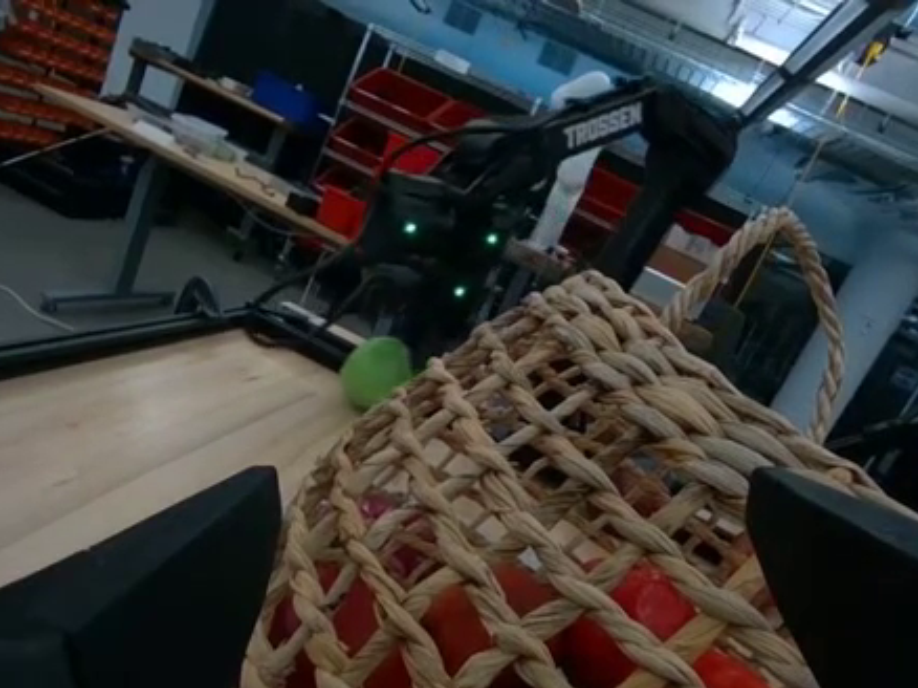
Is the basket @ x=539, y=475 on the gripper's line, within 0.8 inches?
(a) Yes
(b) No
b
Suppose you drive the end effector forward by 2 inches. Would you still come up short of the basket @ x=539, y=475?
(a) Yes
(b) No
a
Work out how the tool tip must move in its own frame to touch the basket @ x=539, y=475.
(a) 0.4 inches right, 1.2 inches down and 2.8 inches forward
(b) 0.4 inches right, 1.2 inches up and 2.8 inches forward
a
